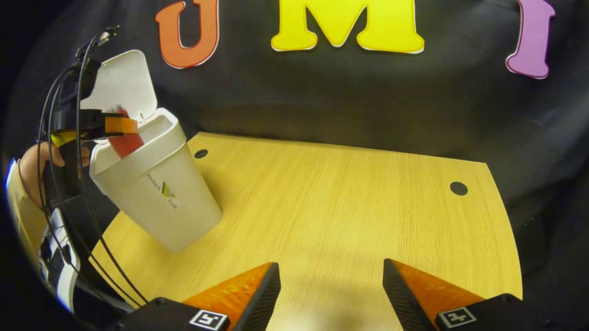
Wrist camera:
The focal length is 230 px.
The straight-line distance between the garbage bin located at x=155, y=188 and the bare table located at x=332, y=202 is 0.41m.
Along the viewing axis, point x=325, y=215 lies beyond the garbage bin located at x=155, y=188 by 0.16m.
The distance from the camera to point x=187, y=255 is 0.46m.
The camera depth at the bare table located at x=332, y=202 is 0.55m.
Point x=491, y=131 is at a depth of 0.45m.
Point x=477, y=36 lies at roughly 0.29m from the camera.
Measured from the camera, point x=357, y=57 is 0.46m away.
The distance from the camera to point x=413, y=60 is 0.41m.
